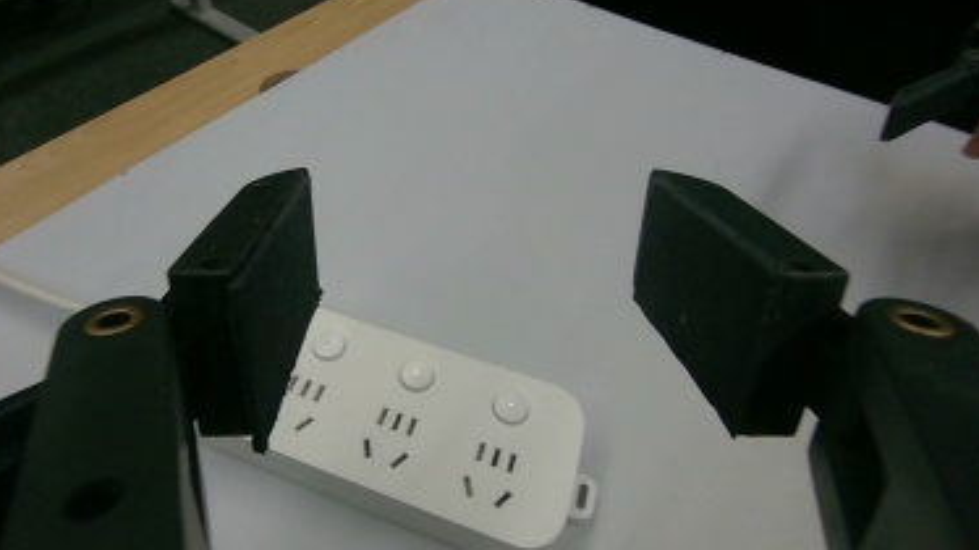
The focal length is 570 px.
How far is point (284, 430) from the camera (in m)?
0.231
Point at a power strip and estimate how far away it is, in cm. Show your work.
Pixel: (420, 433)
Edges: (386, 517), (442, 350)
Size in pixels = sqrt((442 - 386)^2 + (517 - 350)^2) = 176 px
Real size: about 7.1 cm
Depth = focal length * real size / size in pixels = 570 * 7.1 / 176 = 23.0 cm
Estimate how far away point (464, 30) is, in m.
0.493
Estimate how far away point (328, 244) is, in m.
0.335
